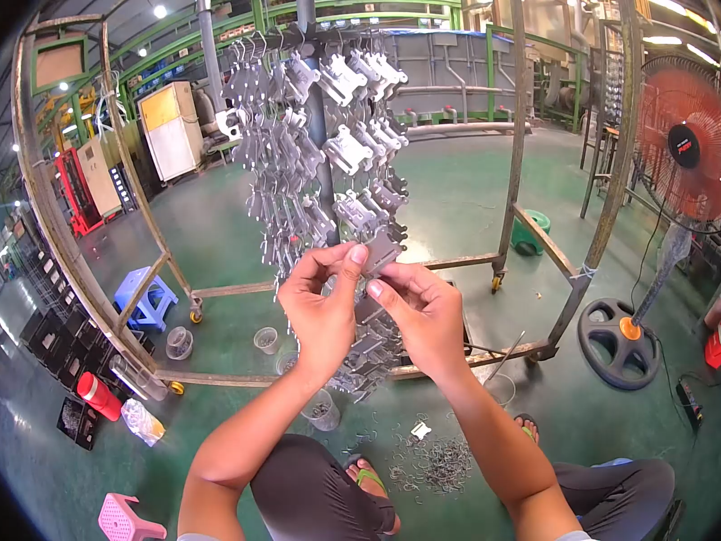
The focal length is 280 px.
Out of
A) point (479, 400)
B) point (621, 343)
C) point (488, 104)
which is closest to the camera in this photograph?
point (479, 400)

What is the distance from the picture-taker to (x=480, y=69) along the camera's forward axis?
2.762 meters

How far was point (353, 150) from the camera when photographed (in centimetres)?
30.0

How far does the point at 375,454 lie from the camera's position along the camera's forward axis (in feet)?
2.270

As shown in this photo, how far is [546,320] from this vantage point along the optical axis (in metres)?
1.003

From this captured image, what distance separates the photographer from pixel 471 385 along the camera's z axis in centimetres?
26.2

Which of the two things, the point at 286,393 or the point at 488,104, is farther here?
the point at 488,104

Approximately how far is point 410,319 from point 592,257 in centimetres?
56.1

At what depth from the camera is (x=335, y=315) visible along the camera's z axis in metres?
0.259

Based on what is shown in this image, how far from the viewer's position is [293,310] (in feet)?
0.857

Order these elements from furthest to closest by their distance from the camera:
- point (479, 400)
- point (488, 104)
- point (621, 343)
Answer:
1. point (488, 104)
2. point (621, 343)
3. point (479, 400)

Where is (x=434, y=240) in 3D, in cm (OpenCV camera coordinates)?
(41.8, -17.1, 153.0)

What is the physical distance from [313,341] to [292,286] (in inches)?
2.25

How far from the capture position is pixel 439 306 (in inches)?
10.61

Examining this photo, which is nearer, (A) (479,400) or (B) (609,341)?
(A) (479,400)

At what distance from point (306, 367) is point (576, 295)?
711mm

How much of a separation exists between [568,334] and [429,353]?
0.998m

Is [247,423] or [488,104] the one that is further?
[488,104]

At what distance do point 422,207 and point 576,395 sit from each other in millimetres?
1544

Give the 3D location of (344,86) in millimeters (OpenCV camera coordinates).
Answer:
(-19, -196, 248)

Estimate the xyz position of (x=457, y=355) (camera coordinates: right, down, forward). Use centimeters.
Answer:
(9.9, 8.8, 26.5)

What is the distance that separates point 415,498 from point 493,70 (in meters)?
4.491

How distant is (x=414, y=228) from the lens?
5.514ft
